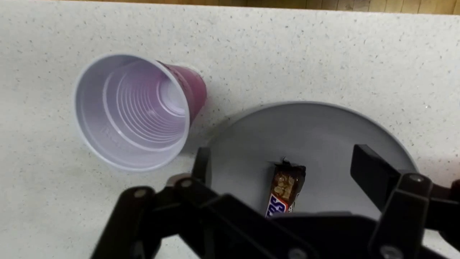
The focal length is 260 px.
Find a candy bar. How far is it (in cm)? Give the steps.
Location: (285, 187)
Edge pixels: (270, 186), (299, 191)
Apparent span = sqrt((299 - 270)^2 + (191 - 186)^2) = 29 px
Physical span ≈ 3.2 cm
Depth = focal length * physical span / apparent span = 260 * 3.2 / 29 = 28.7 cm
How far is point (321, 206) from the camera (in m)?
0.31
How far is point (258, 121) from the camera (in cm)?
29.5
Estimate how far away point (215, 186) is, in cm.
32.6
